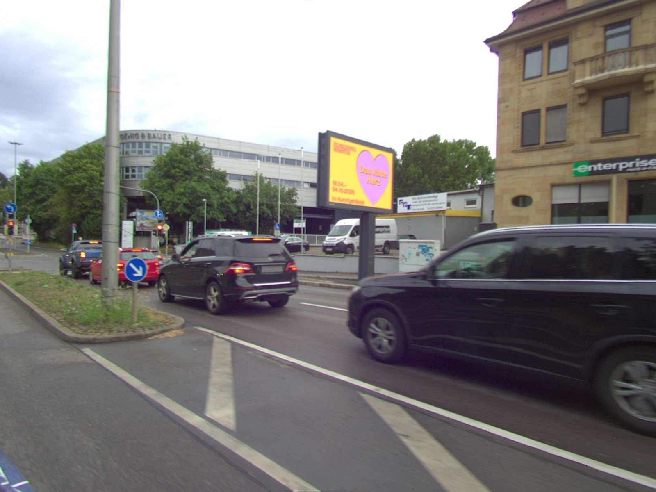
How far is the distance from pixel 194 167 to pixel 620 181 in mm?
49243

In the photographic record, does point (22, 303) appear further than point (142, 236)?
No

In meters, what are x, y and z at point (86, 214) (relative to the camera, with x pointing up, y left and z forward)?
(4.34, 34.54, 56.97)

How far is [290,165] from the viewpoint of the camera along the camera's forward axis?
7066cm

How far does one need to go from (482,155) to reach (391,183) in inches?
2218

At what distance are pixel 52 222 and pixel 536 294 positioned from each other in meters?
82.6

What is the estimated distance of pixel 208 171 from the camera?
59182 millimetres

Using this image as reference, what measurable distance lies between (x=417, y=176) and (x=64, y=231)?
56.0 metres

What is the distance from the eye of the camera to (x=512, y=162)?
69.2 feet

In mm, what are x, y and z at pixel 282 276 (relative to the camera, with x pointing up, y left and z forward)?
(-666, 1033, 9083)

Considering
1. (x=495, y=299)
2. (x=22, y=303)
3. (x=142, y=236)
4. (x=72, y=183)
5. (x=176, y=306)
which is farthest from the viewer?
(x=142, y=236)

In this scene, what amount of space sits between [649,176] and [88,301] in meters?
21.2

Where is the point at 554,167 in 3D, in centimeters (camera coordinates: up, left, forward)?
(364, -1070, 1989)

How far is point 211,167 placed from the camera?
5946 cm

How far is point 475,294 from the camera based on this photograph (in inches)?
164

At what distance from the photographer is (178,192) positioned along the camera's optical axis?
173 feet

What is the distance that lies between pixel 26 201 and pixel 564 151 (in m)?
81.9

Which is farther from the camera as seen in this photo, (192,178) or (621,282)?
(192,178)

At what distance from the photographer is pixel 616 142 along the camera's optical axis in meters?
18.3

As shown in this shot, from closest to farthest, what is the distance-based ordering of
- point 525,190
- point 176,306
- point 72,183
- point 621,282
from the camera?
point 621,282
point 176,306
point 525,190
point 72,183

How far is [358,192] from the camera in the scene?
17.5 metres

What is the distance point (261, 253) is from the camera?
8762 millimetres

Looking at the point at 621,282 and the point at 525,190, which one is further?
the point at 525,190
